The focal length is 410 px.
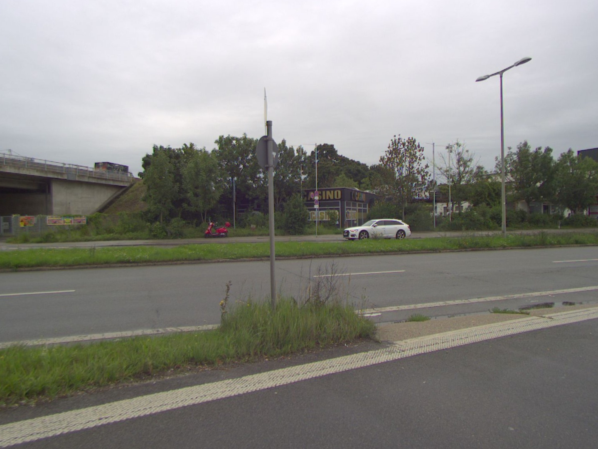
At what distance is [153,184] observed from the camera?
3093 cm

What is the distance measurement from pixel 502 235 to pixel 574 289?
11613mm

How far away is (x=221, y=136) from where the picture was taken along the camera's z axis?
1677 inches

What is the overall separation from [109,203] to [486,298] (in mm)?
50847

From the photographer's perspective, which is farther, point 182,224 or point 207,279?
point 182,224

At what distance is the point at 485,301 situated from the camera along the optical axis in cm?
810

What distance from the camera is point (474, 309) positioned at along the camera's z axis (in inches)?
278

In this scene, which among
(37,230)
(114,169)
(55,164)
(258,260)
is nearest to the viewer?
(258,260)

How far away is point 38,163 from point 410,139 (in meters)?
40.4

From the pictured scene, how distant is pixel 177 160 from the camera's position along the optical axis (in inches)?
1417

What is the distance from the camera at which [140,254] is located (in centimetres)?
1309

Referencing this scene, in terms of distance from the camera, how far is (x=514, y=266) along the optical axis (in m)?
12.3

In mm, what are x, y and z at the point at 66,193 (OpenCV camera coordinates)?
(-28046, -3553, 47244)

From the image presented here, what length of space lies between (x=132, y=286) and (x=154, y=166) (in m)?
23.5

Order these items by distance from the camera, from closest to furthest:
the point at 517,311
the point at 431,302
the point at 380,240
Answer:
the point at 517,311 → the point at 431,302 → the point at 380,240

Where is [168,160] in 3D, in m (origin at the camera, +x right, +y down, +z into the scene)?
(-10.05, -4.70, 30.56)

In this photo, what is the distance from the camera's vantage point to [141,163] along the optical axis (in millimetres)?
35551

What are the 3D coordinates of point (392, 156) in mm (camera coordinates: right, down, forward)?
(8757, -6207, 39376)

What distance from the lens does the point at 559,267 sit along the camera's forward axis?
40.6 feet

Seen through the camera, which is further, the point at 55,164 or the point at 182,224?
the point at 55,164

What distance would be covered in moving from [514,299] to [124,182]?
181ft

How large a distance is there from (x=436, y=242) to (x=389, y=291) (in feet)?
33.3

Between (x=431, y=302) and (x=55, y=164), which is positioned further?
(x=55, y=164)
